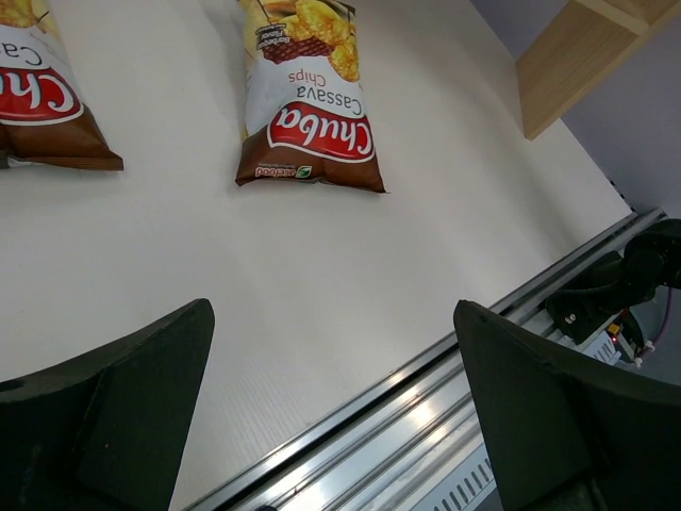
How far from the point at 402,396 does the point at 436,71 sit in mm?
519

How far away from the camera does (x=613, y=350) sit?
558 mm

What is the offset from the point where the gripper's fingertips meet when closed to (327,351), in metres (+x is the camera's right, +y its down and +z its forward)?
(-0.013, 0.072, 0.260)

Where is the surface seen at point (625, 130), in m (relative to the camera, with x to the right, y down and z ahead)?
(0.519, -0.236, 0.752)

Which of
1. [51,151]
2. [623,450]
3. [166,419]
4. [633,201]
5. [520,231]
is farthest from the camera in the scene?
[633,201]

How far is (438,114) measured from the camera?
2.055ft

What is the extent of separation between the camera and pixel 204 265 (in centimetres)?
40.0

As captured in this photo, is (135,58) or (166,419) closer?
(166,419)

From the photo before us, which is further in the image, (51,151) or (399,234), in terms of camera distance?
(399,234)

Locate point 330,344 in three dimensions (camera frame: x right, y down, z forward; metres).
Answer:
(-0.012, 0.085, 0.414)

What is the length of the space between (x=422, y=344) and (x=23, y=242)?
0.39m

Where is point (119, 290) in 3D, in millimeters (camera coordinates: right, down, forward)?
(-196, 27, 363)

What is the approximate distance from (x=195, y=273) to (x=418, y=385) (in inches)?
9.91

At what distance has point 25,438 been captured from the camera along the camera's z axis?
0.06m

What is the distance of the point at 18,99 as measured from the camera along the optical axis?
336mm

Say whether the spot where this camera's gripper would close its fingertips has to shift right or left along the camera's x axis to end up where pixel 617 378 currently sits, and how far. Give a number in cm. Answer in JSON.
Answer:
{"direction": "right", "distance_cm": 5.7}

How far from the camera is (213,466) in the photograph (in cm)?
33.5

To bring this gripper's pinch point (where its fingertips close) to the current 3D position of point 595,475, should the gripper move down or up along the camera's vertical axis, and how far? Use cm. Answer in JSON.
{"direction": "down", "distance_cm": 1.8}

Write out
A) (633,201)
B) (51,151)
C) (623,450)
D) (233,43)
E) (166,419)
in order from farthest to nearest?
1. (633,201)
2. (233,43)
3. (51,151)
4. (166,419)
5. (623,450)

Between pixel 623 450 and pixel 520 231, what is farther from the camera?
pixel 520 231

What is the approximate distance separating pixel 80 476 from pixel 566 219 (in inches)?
27.40

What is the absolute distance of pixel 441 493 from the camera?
0.39 m

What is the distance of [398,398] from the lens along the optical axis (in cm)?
41.6

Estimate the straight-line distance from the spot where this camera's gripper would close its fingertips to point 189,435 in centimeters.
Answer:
25.8

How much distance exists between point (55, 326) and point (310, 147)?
0.29 meters

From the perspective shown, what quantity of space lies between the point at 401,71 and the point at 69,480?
0.67 m

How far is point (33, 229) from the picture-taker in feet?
1.18
